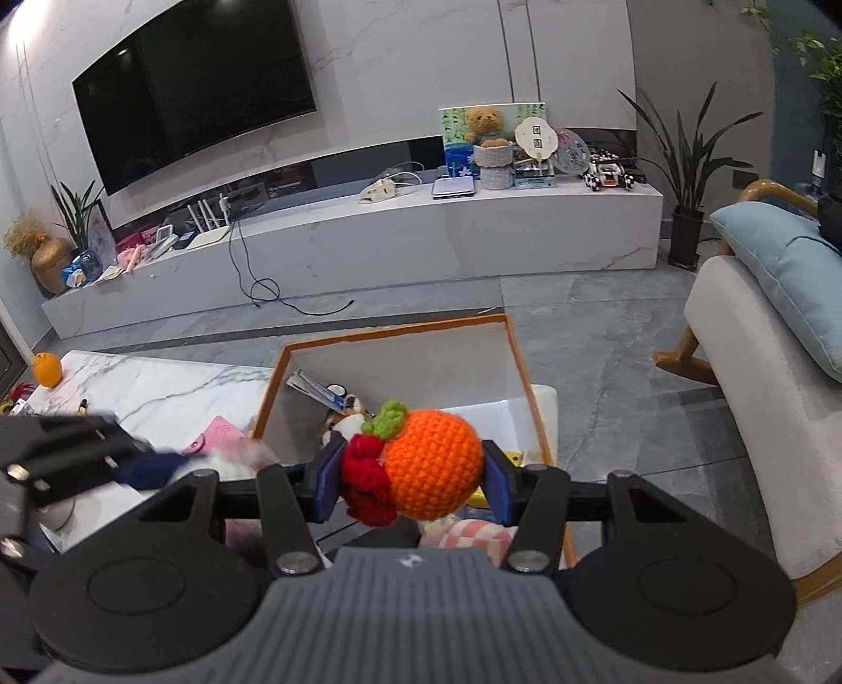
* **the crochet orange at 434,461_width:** 3 centimetres.
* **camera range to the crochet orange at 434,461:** 11 centimetres.
